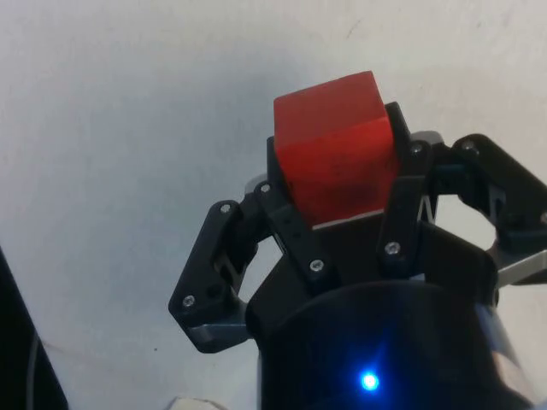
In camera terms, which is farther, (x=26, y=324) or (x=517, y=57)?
(x=26, y=324)

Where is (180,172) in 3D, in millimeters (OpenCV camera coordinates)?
(-77, -34, 426)

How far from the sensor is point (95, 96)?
1.272 feet

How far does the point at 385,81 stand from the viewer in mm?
370

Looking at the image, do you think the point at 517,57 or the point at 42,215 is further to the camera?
the point at 42,215

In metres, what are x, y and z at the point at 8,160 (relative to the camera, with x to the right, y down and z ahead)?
(-0.216, -0.044, 0.425)

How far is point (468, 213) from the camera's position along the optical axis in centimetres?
43.7

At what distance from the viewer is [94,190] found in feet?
1.444

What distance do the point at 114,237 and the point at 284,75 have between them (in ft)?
0.712

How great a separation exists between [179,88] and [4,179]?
0.177m

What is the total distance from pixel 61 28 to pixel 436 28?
25.3cm

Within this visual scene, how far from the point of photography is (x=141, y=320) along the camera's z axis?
539 mm

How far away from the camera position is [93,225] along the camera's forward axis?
1.521 feet

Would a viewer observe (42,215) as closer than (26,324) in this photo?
Yes

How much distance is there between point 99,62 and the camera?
1.221ft

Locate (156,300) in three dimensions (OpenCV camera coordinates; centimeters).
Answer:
(-11.8, 8.6, 51.9)

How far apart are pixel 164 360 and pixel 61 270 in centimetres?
15.7

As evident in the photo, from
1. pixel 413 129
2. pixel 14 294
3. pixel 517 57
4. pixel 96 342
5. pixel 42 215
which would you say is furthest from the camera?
pixel 96 342

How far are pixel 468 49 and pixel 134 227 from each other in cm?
30.4

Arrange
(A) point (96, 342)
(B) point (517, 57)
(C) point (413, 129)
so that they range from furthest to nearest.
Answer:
(A) point (96, 342) → (C) point (413, 129) → (B) point (517, 57)

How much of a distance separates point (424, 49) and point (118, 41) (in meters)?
0.210

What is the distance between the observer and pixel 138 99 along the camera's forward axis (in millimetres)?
388

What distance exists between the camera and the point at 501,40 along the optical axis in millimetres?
350
